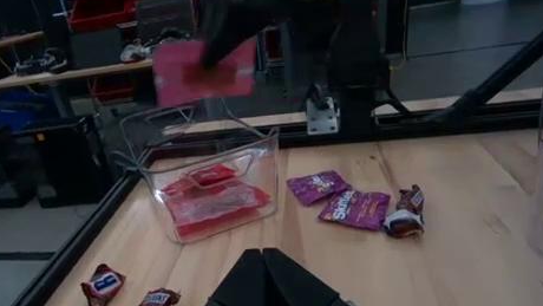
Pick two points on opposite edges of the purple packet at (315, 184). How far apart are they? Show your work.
Physical size ≈ 6.9 cm
Edges: (294, 194), (339, 175)
Size in pixels = sqrt((339 - 294)^2 + (194 - 175)^2) = 49 px
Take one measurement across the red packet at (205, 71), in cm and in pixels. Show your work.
Physical size ≈ 10.1 cm
Edges: (155, 76), (254, 67)
Size in pixels = sqrt((254 - 155)^2 + (76 - 67)^2) = 99 px
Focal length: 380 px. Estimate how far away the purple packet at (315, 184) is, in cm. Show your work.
Depth = focal length * physical size / size in pixels = 380 * 6.9 / 49 = 53.5 cm
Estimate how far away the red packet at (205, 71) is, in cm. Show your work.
Depth = focal length * physical size / size in pixels = 380 * 10.1 / 99 = 38.8 cm
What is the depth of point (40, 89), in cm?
311.3
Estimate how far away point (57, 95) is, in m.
2.89
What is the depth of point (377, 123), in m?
0.63
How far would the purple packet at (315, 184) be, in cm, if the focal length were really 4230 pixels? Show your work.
Depth = focal length * physical size / size in pixels = 4230 * 6.9 / 49 = 595.7 cm
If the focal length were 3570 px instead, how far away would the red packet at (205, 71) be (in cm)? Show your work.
Depth = focal length * physical size / size in pixels = 3570 * 10.1 / 99 = 364.2 cm
